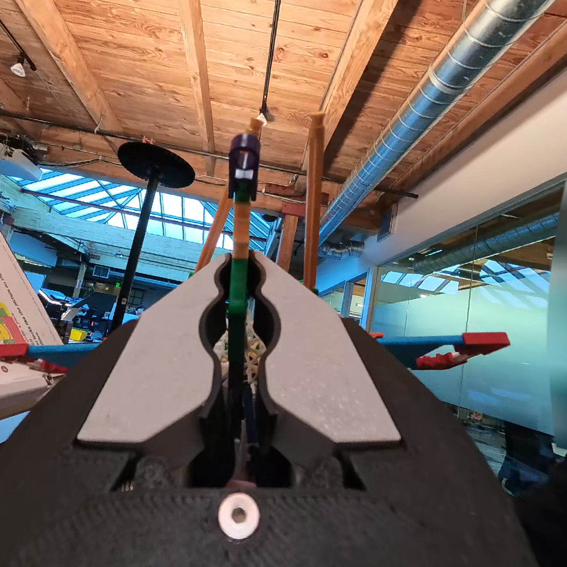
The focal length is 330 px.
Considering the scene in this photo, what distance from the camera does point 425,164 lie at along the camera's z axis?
3775 millimetres

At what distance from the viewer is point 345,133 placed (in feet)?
12.060

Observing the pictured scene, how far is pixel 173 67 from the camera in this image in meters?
3.045

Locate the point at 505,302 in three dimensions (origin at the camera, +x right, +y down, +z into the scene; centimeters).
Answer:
(150.5, 13.7, 249.7)

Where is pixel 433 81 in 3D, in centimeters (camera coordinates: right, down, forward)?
(78.5, -108.6, 191.8)

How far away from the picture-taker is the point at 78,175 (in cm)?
428.3

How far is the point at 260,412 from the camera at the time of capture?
0.245 ft

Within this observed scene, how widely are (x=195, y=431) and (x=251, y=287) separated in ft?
0.227

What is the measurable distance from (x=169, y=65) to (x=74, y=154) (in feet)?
7.226

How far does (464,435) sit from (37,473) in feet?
0.264

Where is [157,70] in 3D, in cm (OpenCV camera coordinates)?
(-125.9, -207.1, 309.4)

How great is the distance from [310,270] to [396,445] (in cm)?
10.1

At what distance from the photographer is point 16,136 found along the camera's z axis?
3699mm

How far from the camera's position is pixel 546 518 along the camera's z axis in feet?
1.155

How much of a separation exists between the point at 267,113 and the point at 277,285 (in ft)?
12.575

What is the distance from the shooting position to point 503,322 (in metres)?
2.460

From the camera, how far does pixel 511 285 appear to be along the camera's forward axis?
250.2 cm
